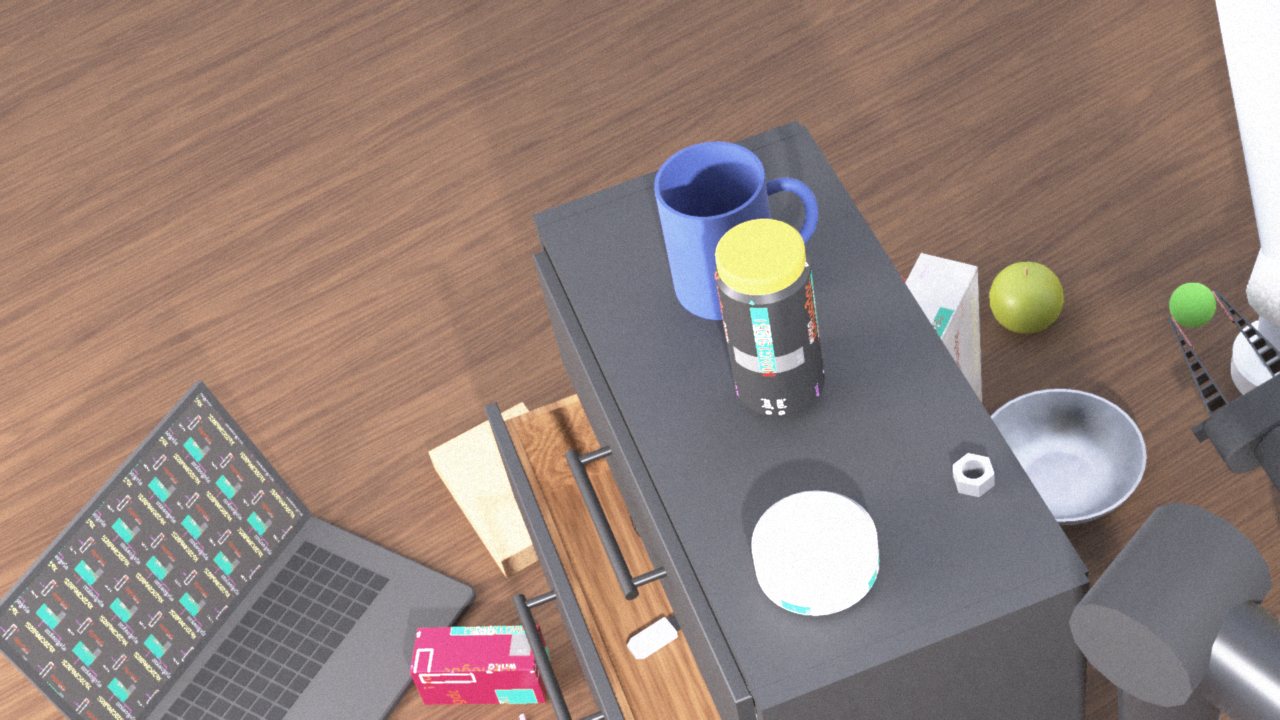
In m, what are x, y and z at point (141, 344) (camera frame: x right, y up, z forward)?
(-0.581, 0.018, 2.294)

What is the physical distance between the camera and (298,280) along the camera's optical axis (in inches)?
91.49

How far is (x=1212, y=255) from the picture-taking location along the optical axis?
213.4 centimetres

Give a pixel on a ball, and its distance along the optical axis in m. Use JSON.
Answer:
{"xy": [1192, 305], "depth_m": 1.854}

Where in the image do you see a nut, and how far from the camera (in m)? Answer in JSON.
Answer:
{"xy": [973, 466], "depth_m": 1.390}

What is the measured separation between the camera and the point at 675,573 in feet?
4.621

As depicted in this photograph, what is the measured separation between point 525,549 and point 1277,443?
730mm

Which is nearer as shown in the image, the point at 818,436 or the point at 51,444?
the point at 818,436

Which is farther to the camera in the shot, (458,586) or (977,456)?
(458,586)

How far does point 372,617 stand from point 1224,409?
84.8cm

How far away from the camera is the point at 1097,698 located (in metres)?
1.808

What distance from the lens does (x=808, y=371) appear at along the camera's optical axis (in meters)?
1.423

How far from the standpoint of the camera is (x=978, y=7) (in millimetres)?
2457

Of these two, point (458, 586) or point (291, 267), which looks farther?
point (291, 267)

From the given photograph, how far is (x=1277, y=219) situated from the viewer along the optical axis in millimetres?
1821

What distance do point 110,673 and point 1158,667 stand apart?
3.869ft

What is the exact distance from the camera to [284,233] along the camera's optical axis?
2.380 metres

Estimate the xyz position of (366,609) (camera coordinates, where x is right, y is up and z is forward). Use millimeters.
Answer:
(-276, -251, 1983)

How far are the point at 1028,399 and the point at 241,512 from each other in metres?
0.808
